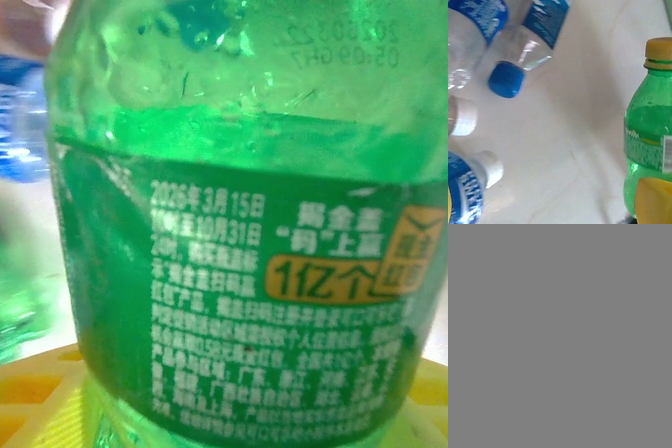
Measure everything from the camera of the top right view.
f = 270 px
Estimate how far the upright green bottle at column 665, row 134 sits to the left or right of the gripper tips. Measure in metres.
right 0.090 m
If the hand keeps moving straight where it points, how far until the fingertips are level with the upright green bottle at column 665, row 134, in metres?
around 0.095 m
